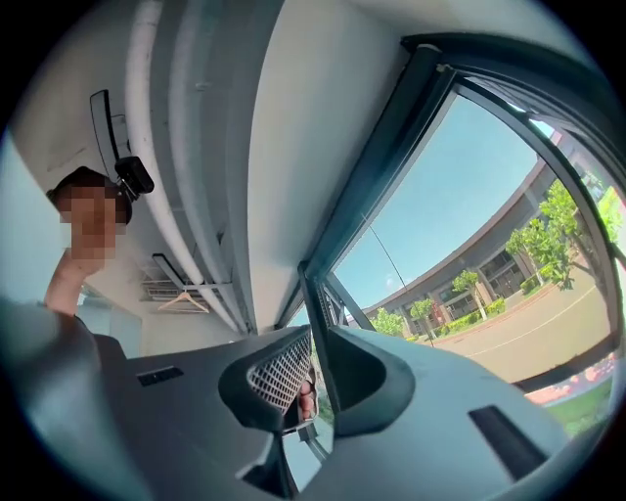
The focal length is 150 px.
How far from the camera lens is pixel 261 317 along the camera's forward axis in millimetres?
1348

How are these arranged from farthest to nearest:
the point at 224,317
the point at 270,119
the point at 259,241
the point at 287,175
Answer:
the point at 224,317 → the point at 259,241 → the point at 287,175 → the point at 270,119

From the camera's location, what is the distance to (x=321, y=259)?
1.823 feet

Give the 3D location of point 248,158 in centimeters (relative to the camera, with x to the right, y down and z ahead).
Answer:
(-14.5, -21.2, 27.3)

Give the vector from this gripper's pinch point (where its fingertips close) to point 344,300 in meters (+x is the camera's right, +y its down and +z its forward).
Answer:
(0.130, 0.140, 0.497)

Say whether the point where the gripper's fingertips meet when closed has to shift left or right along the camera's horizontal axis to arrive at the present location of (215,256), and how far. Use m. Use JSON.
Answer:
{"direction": "left", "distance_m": 0.598}

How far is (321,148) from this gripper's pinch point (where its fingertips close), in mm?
358

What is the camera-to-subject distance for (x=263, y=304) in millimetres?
1055

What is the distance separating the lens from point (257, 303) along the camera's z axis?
1008 millimetres

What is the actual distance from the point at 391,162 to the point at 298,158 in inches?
8.19

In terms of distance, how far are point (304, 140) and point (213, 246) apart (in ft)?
2.409

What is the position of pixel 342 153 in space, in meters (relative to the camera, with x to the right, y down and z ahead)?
(0.067, -0.253, 0.321)

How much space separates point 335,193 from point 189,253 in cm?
91.3

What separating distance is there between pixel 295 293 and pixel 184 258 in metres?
0.749

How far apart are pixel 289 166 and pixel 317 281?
1.472ft

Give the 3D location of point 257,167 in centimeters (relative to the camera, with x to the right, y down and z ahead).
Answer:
(-13.2, -20.0, 29.7)

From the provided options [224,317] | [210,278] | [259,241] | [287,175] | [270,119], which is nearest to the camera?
[270,119]

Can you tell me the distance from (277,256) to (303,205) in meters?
0.264

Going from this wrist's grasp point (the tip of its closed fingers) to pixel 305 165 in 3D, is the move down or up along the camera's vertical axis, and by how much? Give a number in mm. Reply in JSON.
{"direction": "up", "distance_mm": 270}

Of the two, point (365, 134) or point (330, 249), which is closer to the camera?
point (365, 134)

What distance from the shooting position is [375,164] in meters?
0.305

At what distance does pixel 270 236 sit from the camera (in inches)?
19.46

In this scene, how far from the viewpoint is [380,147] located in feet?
0.908

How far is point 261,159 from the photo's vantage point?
0.930 ft

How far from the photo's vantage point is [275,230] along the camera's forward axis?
477 mm

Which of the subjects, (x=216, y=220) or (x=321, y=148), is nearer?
(x=321, y=148)

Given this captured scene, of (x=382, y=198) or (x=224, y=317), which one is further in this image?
(x=224, y=317)
